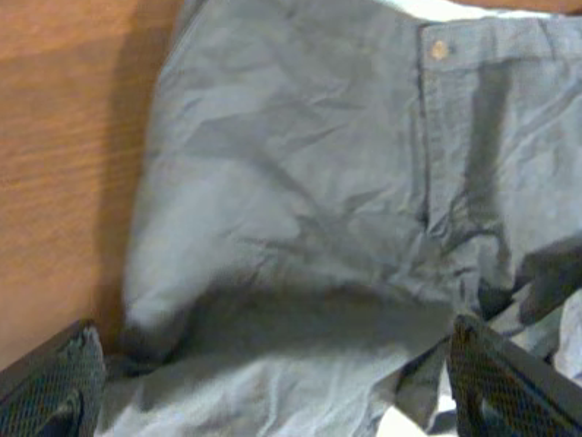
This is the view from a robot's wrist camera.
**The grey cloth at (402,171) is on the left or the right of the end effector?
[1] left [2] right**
2

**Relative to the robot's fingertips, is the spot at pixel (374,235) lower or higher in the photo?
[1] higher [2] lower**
1

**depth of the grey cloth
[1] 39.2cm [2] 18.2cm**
1

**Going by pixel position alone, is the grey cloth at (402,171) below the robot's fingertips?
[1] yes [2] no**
2

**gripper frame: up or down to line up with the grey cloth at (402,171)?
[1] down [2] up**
1

